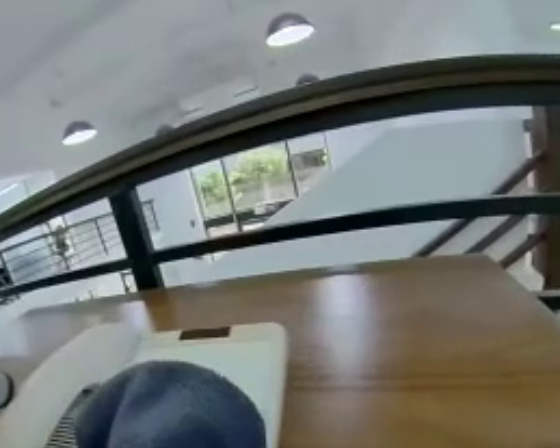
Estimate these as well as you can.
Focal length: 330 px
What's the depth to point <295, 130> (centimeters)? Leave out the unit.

63.0

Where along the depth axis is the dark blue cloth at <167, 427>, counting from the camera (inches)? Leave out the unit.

3.2

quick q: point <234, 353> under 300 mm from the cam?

yes

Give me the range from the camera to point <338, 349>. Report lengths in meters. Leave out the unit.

0.322

